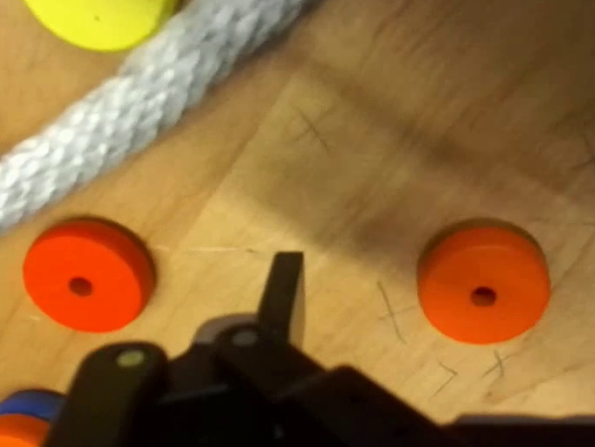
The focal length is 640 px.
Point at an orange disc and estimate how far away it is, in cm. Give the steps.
Location: (483, 282)
Edge pixels: (417, 289), (549, 275)
Apparent span = sqrt((549 - 417)^2 + (289 - 275)^2) = 133 px
Physical span ≈ 3.6 cm
Depth = focal length * physical span / apparent span = 640 * 3.6 / 133 = 17.3 cm
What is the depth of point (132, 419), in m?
0.093
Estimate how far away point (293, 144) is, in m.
0.170
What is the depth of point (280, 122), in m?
0.168
